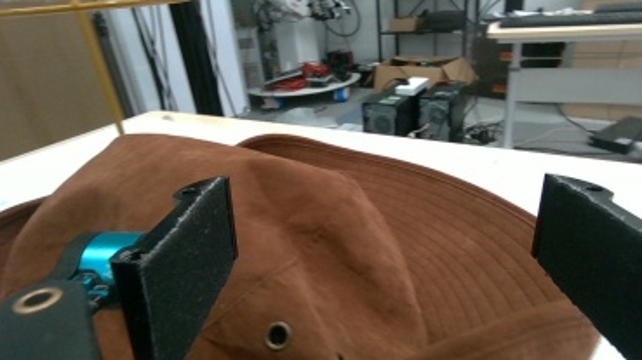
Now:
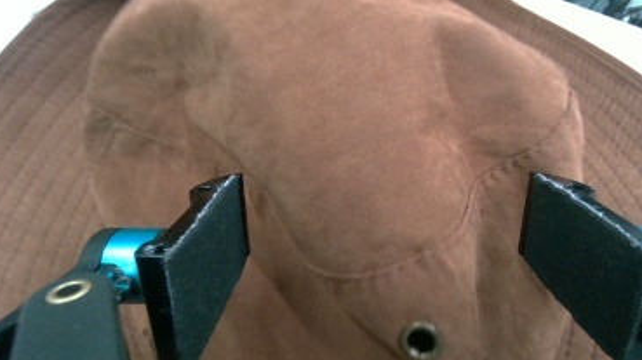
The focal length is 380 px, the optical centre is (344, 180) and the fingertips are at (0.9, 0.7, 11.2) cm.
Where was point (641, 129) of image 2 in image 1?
[453, 205]
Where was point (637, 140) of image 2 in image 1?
[454, 213]
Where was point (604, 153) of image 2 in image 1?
[438, 228]
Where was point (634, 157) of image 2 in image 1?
[456, 224]
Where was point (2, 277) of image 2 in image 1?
out of view
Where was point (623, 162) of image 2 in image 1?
[451, 230]
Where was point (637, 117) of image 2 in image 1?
[449, 199]
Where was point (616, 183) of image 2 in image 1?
[450, 245]
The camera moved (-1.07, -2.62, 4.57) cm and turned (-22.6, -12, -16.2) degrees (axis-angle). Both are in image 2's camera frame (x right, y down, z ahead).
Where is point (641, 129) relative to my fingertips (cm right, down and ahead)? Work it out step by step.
Same point in image 1: (453, 205)
Lens distortion: small
With the camera's turn undone = (453, 205) rotated by (22.6, 12, 16.2) degrees = (562, 94)
Shift in x = 562 - 641 = -79 px
Pixels from centre = 562 - 344 = 218 px
Depth = (focal length × move right - pixels from centre × move ahead) / shift = (380 × (-1.07) - 218 × 4.57) / (-79) = (-406.6 - 996.26) / (-79) = -1402.86 / (-79) = 17.8 cm
Right of the camera ≈ 14.1 cm
Down from the camera ≈ -2.4 cm
From the fingertips = (right, down, depth) - fingertips = (14.1, -2.4, 17.8) - (0.9, 0.7, 11.2) = (13.2, -3.1, 6.6) cm
Between the fingers? no
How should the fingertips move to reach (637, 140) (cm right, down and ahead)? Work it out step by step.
Same point in image 1: (454, 213)
Lens distortion: small
With the camera's turn undone = (454, 213) rotated by (22.6, 12, 16.2) degrees = (559, 103)
Shift in x = 559 - 637 = -78 px
Pixels from centre = 559 - 344 = 215 px
Depth = (focal length × move right - pixels from centre × move ahead) / shift = (380 × (-1.07) - 215 × 4.57) / (-78) = (-406.6 - 982.55) / (-78) = -1389.15 / (-78) = 17.8 cm
Right of the camera ≈ 13.9 cm
Down from the camera ≈ -1.9 cm
From the fingertips = (right, down, depth) - fingertips = (13.9, -1.9, 17.8) - (0.9, 0.7, 11.2) = (13.0, -2.6, 6.6) cm
Between the fingers? no
